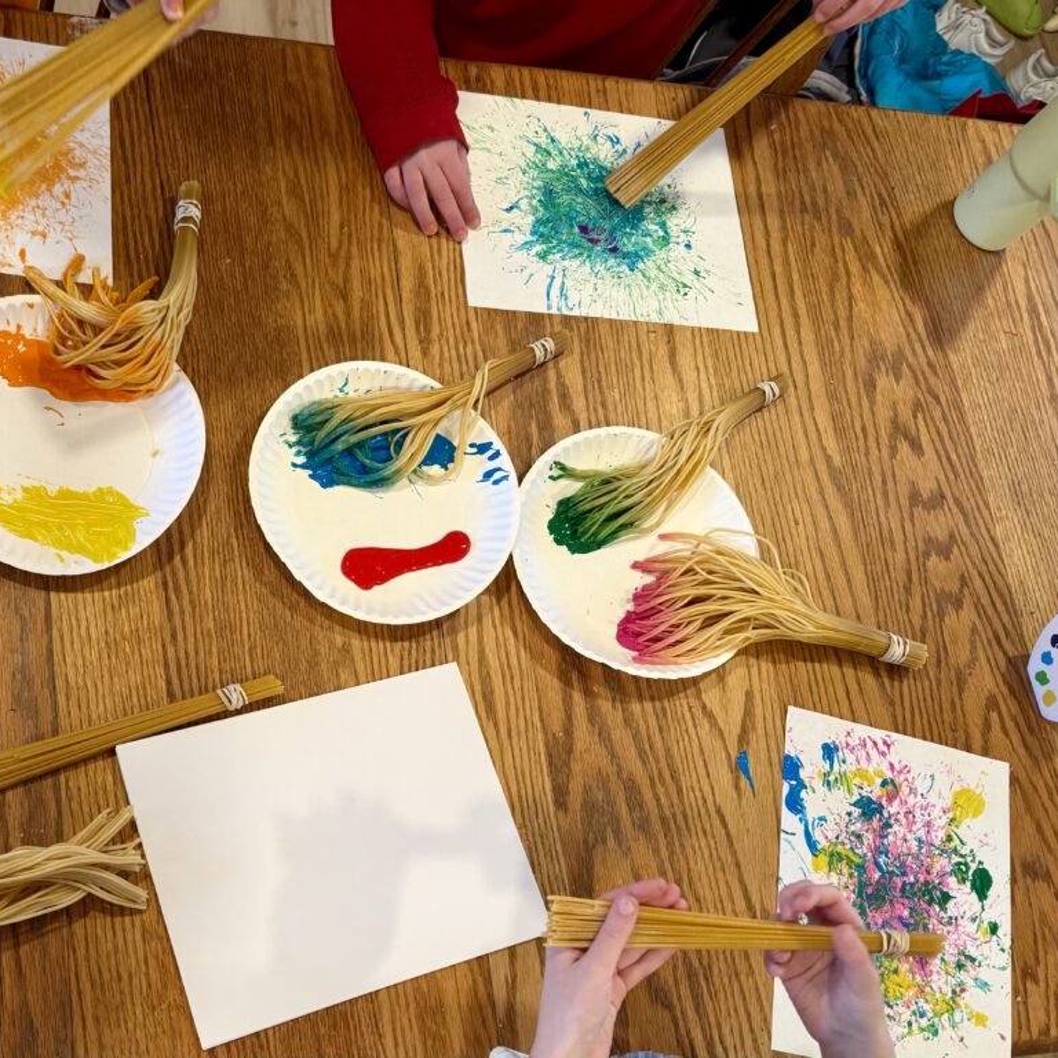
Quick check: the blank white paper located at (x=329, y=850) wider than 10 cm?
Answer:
Yes.
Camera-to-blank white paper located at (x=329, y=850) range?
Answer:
111.0 cm.
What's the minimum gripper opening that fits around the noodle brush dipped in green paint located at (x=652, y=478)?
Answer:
4.5 cm.
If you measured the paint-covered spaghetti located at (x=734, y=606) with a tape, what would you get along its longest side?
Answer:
24.0 cm.
